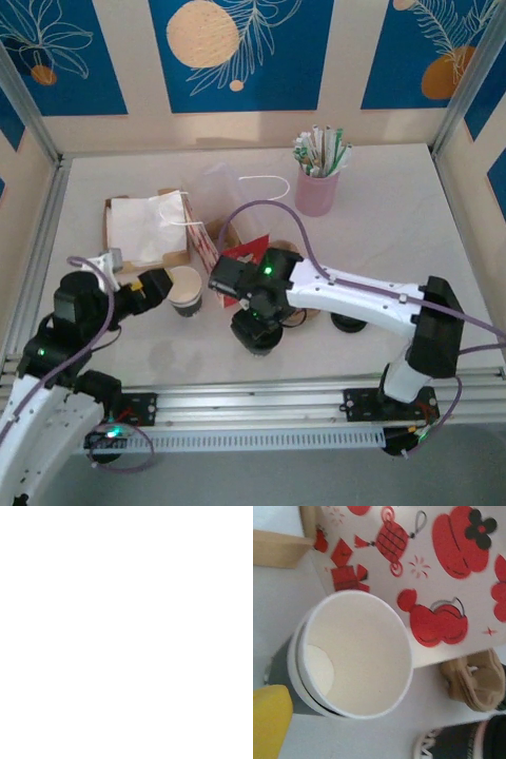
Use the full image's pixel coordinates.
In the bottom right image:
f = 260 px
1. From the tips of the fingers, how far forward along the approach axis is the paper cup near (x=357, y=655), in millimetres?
125
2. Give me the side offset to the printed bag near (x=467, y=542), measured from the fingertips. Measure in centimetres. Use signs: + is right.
+3.7
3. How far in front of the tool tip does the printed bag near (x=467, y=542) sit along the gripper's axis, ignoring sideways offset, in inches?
5.0
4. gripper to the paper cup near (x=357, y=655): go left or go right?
left
